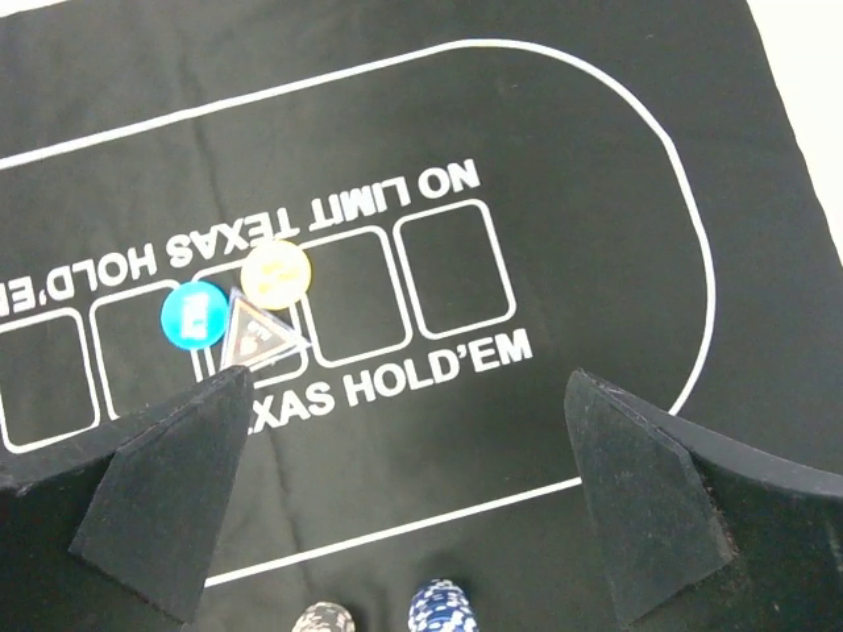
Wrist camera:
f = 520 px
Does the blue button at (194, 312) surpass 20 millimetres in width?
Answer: yep
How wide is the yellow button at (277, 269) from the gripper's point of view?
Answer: The yellow button at (277, 269): about 51 millimetres.
